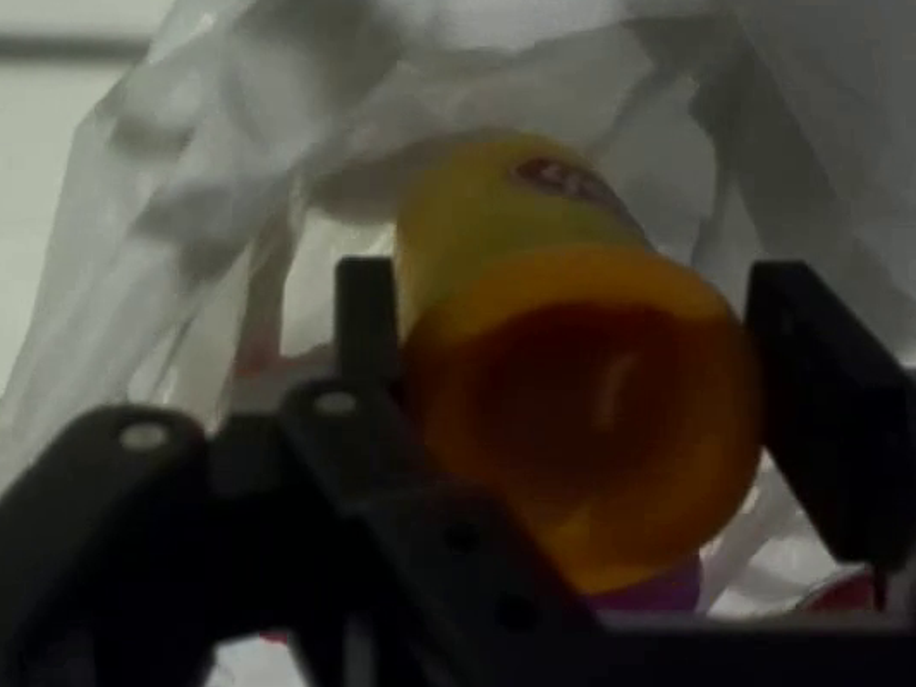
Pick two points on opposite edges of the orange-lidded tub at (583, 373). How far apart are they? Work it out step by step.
Physical span ≈ 6.6 cm
Opposite edges: (404, 205), (724, 524)
Span in pixels = sqrt((724 - 404)^2 + (524 - 205)^2) = 452 px
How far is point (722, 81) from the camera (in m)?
0.202
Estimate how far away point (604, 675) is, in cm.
8.0
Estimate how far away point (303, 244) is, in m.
0.213
